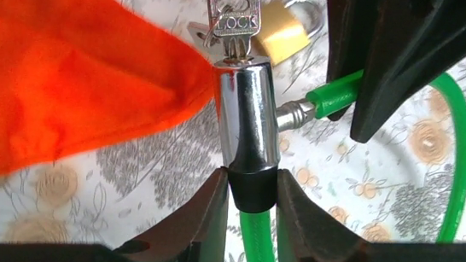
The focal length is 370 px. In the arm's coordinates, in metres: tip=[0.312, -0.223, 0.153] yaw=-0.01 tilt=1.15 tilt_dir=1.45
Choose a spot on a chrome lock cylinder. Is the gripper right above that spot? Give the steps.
Chrome lock cylinder: pixel (247, 111)
Going straight down, the gripper lands at: (253, 174)
Gap right in the picture ≈ -0.008 m
Gap up in the picture ≈ 0.018 m
Picture right, in the arm's axes = (cos(yaw), sin(yaw)) = (cos(-0.01), sin(-0.01)) = (1.000, -0.010)
Picture up, in the arm's axes = (-sin(yaw), cos(yaw)) = (0.010, 1.000)
Move = gap right · picture right + gap up · picture up = -0.008 · (1.000, -0.010) + 0.018 · (0.010, 1.000) = (-0.008, 0.018) m
Target = tip + move = (0.312, -0.223) + (-0.008, 0.018) = (0.304, -0.205) m
Distance to move = √((-0.008)² + 0.018²) = 0.01970 m
Lined up (within 0.02 m)? 0.01970 < 0.02, so yes
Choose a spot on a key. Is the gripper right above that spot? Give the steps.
Key: pixel (234, 15)
Going straight down, the gripper lands at: (253, 174)
Gap right in the picture ≈ -0.015 m
Gap up in the picture ≈ 0.049 m
Picture right, in the arm's axes = (cos(yaw), sin(yaw)) = (cos(-0.01), sin(-0.01)) = (1.000, -0.010)
Picture up, in the arm's axes = (-sin(yaw), cos(yaw)) = (0.010, 1.000)
Move = gap right · picture right + gap up · picture up = -0.015 · (1.000, -0.010) + 0.049 · (0.010, 1.000) = (-0.015, 0.049) m
Target = tip + move = (0.312, -0.223) + (-0.015, 0.049) = (0.297, -0.174) m
Distance to move = √((-0.015)² + 0.049²) = 0.051 m
Lined up (within 0.02 m)? 0.051 ≥ 0.02, so no
